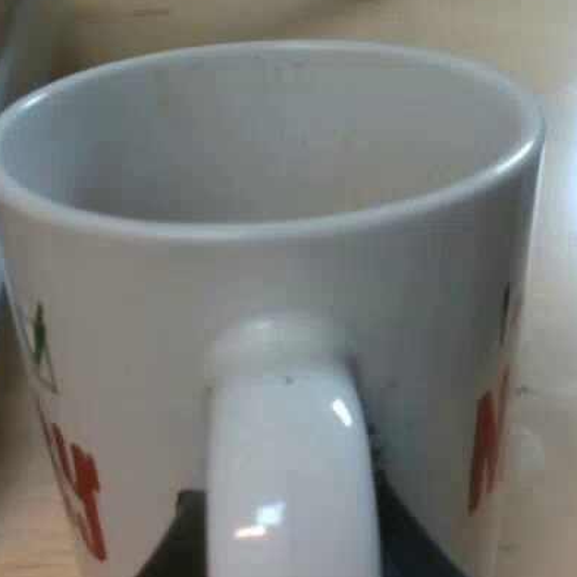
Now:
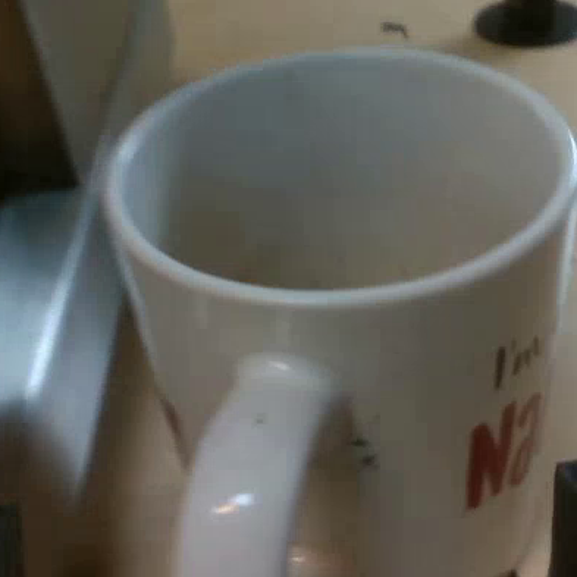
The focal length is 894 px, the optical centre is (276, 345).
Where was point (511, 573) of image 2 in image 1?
hidden
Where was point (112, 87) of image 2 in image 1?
[10, 13]
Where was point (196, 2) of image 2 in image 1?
out of view
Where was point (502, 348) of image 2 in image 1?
moved
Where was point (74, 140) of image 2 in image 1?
out of view
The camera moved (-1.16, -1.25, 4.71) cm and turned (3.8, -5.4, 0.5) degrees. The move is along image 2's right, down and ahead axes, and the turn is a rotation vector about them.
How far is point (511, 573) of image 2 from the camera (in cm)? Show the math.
Match in image 1: hidden, so can't triangulate
Depth ≈ 20.4 cm
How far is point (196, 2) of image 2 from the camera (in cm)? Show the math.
Match in image 1: out of view, so can't triangulate
Depth ≈ 46.3 cm
